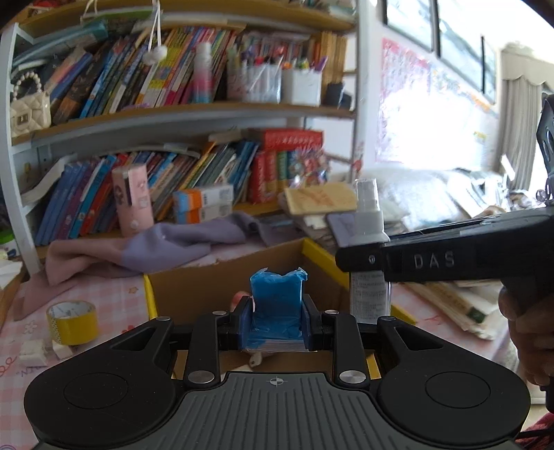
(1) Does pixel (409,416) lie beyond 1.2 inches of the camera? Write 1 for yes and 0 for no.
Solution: 1
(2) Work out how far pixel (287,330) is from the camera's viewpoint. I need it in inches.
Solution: Along the camera's viewing axis, pixel (287,330) is 5.0 inches out.
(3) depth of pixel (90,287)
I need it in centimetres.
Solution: Along the camera's viewing axis, pixel (90,287) is 41.7 centimetres out.
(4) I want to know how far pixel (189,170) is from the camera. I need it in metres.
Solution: From the viewpoint of this photo, pixel (189,170) is 0.613 metres away.
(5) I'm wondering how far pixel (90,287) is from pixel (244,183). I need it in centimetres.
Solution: Pixel (244,183) and pixel (90,287) sit about 48.3 centimetres from each other.
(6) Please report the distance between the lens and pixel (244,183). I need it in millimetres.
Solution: Pixel (244,183) is at a depth of 712 millimetres.
